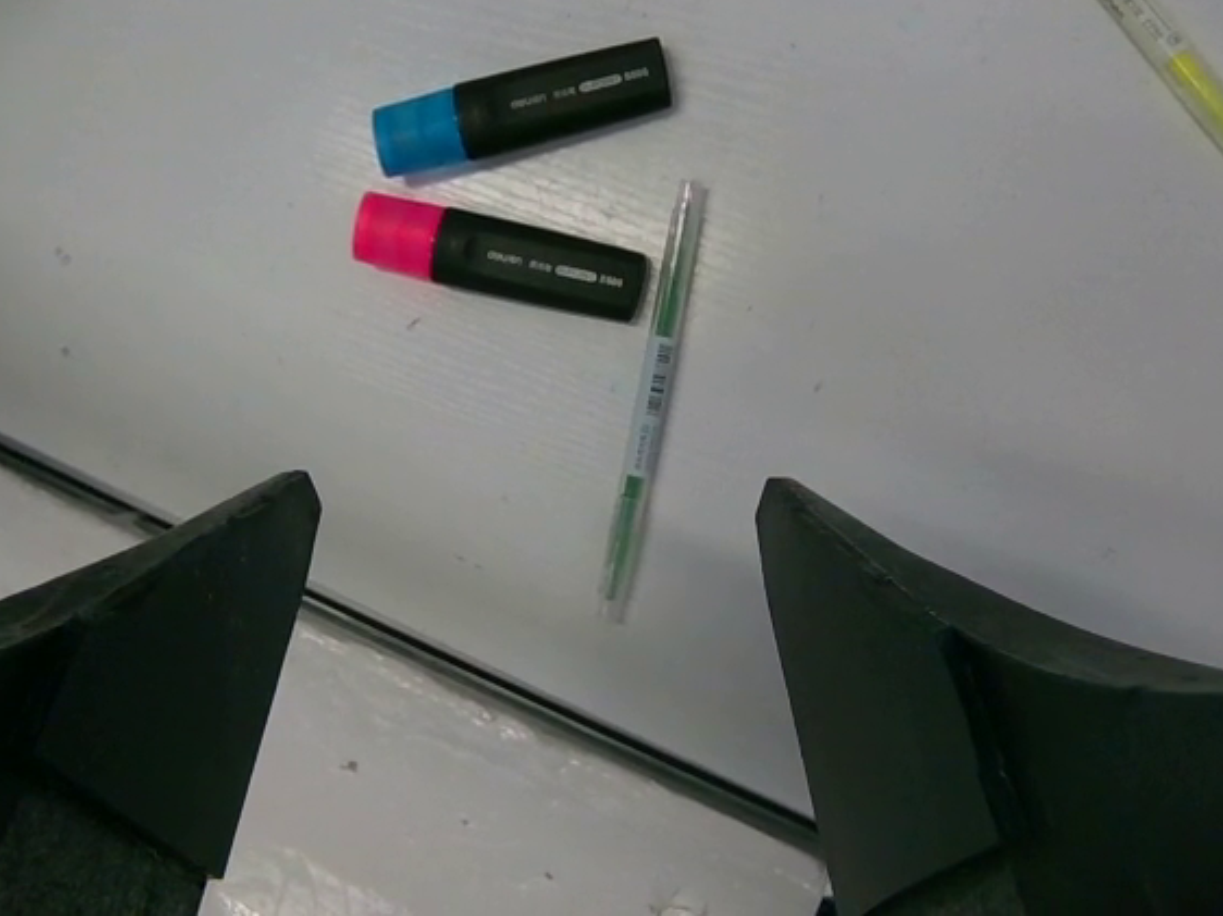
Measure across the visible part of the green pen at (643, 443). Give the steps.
Actual size ≈ 15.5 cm
Edges: (610, 621), (693, 180)
Apparent size = √((693 − 610)² + (621 − 180)²) = 449 px
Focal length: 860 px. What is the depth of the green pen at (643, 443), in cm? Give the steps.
Distance = focal length × actual size ÷ apparent size = 860 × 15.5 ÷ 449 = 29.7 cm
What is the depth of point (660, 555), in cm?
29.5
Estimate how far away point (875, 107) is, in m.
0.27
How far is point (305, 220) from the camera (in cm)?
32.7
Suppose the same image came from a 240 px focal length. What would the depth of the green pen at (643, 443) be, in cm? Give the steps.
Distance = focal length × actual size ÷ apparent size = 240 × 15.5 ÷ 449 = 8.3 cm
